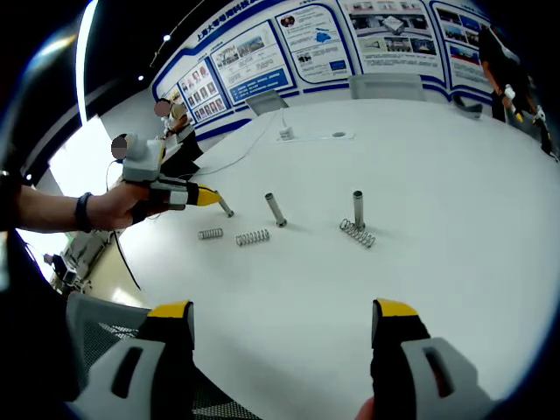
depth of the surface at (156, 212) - 265 mm
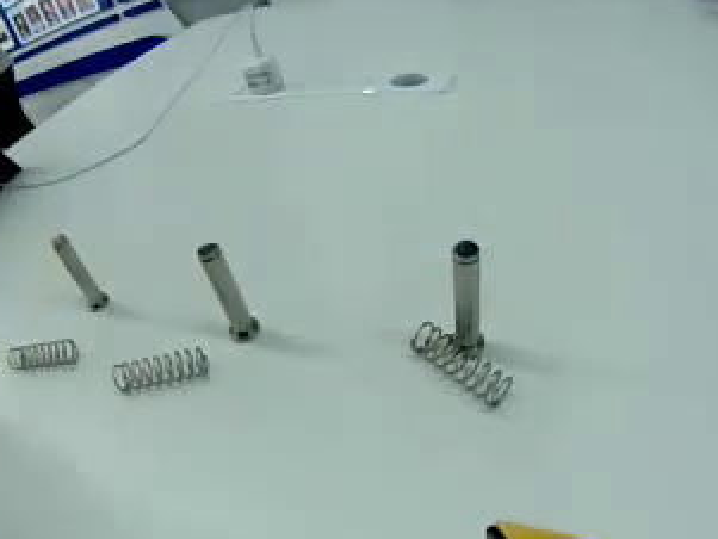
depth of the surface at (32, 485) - 201 mm
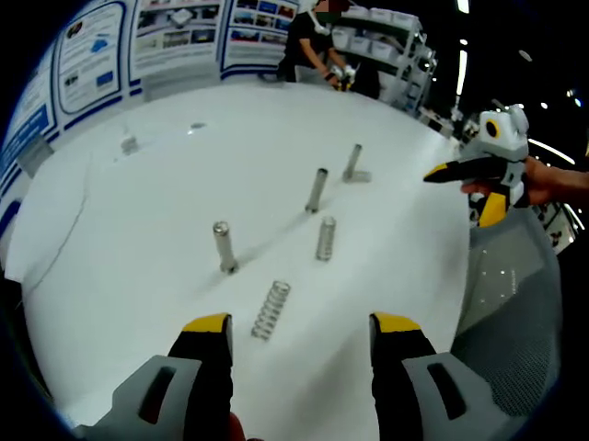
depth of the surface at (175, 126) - 366 mm
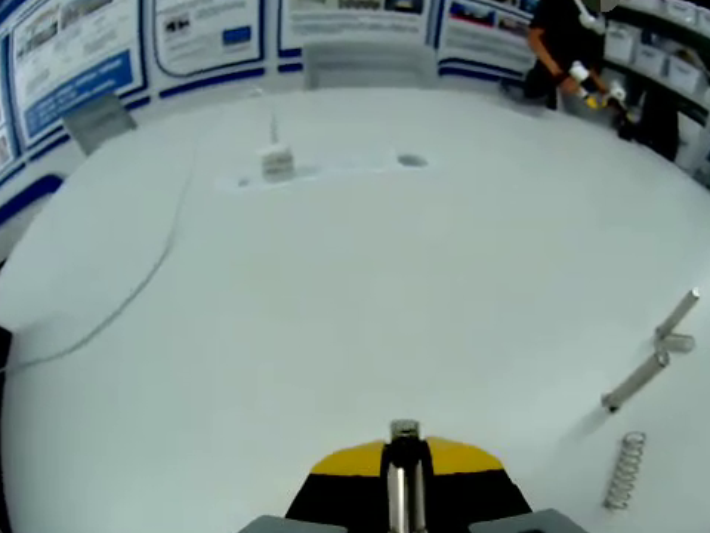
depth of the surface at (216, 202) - 319 mm
